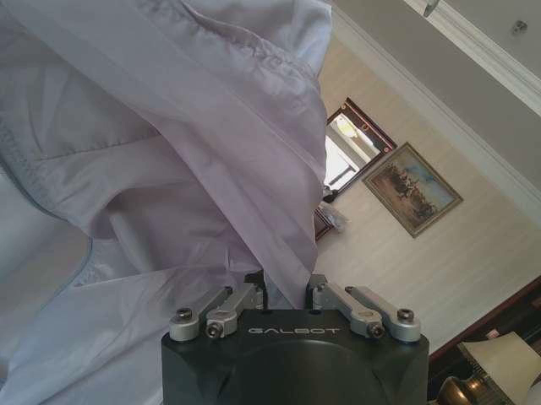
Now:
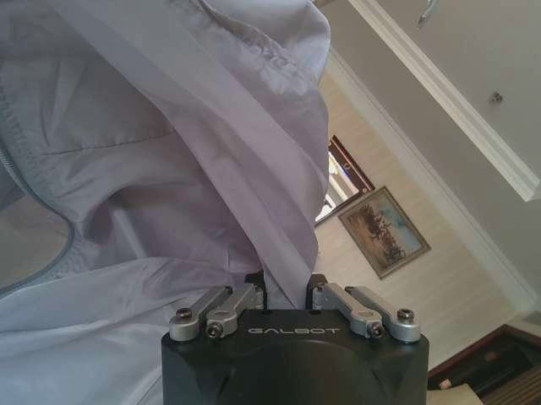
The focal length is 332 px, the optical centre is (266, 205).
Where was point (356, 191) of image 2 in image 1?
[378, 151]
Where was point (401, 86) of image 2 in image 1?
[412, 33]
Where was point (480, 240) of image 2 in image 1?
[516, 183]
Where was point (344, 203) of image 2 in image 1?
[367, 166]
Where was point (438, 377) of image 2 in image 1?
[485, 328]
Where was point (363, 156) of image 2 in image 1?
[380, 114]
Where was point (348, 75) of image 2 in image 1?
[354, 31]
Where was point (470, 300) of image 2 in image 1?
[511, 247]
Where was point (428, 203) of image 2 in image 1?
[456, 153]
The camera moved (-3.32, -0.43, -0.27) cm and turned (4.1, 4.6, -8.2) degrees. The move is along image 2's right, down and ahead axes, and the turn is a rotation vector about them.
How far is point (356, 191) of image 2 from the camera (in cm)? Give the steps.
In image 1: (378, 151)
Lens distortion: small
Corrected for the turn = (378, 151) rotated by (-4.1, -4.6, 8.2) degrees = (353, 190)
Disparity in x = 353 - 356 = -3 px, too small to triangulate
Estimated depth ≈ 360.4 cm
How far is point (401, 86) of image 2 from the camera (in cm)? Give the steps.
In image 1: (412, 33)
Lens distortion: small
Corrected for the turn = (412, 33) rotated by (-4.1, -4.6, 8.2) degrees = (397, 86)
Disparity in x = 397 - 401 = -4 px, too small to triangulate
Estimated depth ≈ 304.9 cm
